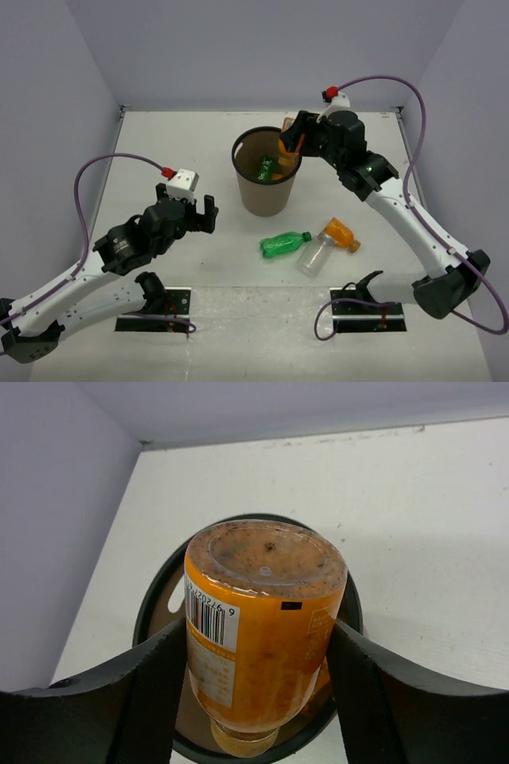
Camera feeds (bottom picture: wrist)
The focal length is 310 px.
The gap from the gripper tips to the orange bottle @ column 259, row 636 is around 4.5 centimetres.
